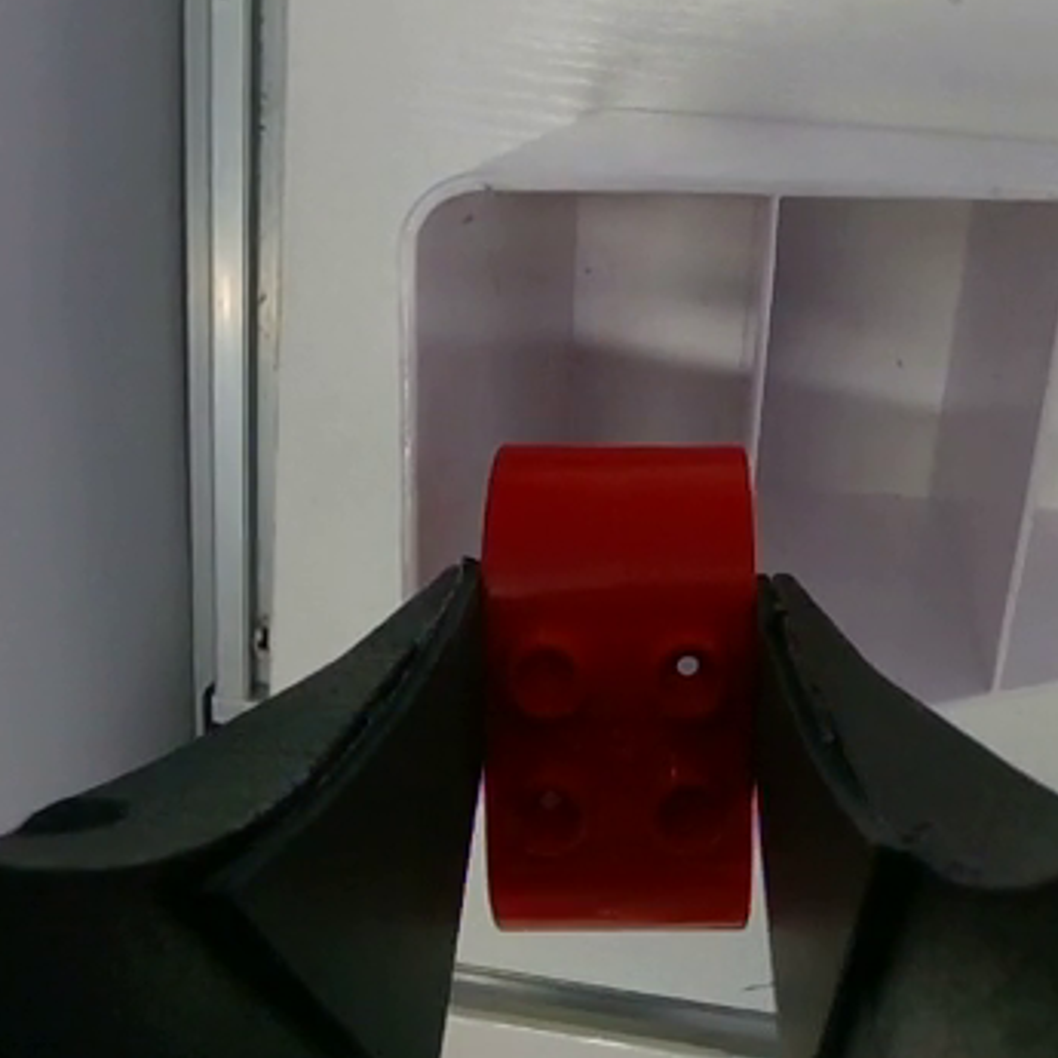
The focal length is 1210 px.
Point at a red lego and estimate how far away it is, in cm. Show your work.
Position in the image: (621, 688)
Opposite edges: (619, 446), (619, 927)
Apparent size = 927 − 446 = 481 px
True size ≈ 5.9 cm
Depth = focal length × true size / apparent size = 1210 × 5.9 / 481 = 14.8 cm
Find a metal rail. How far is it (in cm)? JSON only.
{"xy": [225, 167], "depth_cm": 30.6}
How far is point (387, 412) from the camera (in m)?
0.311
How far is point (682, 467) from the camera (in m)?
0.150
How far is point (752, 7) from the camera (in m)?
0.269
